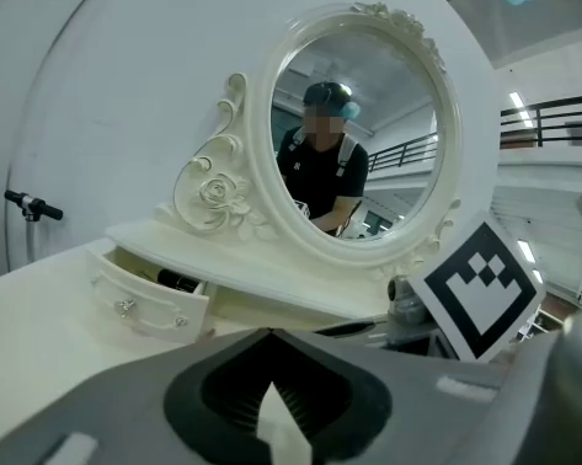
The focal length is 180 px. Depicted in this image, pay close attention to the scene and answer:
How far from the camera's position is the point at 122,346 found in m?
0.135

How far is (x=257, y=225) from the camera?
350 millimetres

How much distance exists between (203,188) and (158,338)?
0.806 ft

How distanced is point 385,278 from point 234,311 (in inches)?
13.88

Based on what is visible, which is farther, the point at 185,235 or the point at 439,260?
the point at 185,235

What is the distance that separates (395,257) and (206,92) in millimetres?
536

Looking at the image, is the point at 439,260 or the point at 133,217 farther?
the point at 133,217

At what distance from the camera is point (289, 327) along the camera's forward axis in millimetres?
328

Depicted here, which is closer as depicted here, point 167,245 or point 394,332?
point 394,332

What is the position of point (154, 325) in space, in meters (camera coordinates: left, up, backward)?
(0.157, -0.109, -0.168)

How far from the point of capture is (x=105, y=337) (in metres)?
0.129

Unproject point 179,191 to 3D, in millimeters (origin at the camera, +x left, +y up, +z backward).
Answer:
(205, 78, -302)

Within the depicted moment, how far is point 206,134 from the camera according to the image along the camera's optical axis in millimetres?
306

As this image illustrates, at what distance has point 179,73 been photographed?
0.943ft

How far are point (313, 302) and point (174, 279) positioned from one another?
219 mm

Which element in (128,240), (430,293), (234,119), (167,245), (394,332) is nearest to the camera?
(430,293)

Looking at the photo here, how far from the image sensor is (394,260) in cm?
42.2

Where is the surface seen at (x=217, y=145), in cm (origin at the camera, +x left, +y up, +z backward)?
(13.1, 16.0, -30.5)

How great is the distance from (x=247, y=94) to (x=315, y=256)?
33.8 cm

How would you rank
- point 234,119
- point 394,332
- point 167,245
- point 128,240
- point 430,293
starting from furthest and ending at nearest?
point 234,119 > point 167,245 > point 128,240 > point 394,332 > point 430,293

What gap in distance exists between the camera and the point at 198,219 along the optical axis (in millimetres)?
321

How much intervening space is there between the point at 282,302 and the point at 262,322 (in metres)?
0.089

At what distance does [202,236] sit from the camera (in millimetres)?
329
